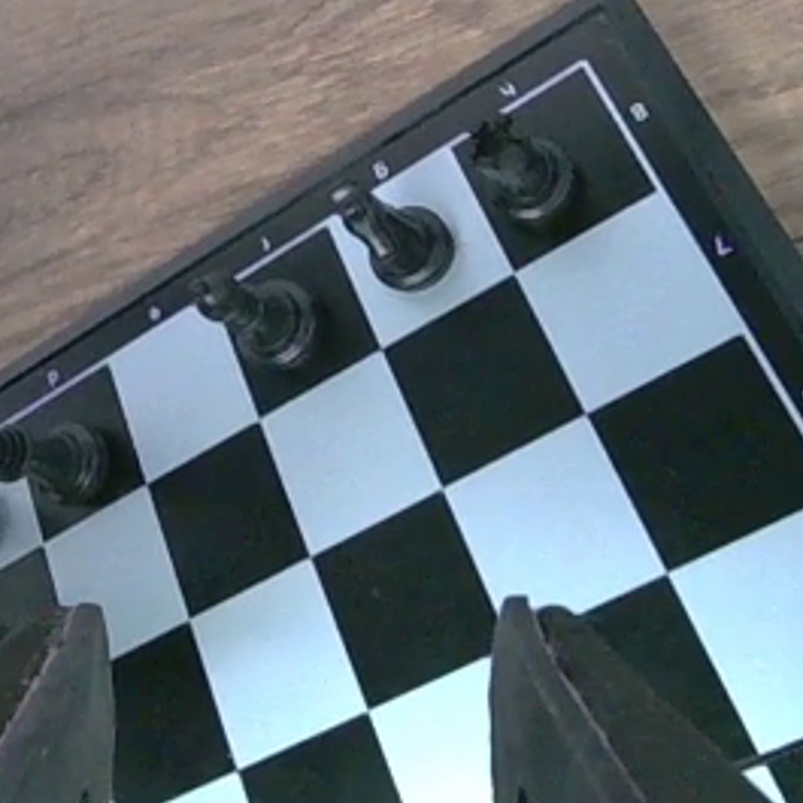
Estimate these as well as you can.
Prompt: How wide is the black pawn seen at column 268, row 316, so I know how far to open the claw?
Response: 0.016 m

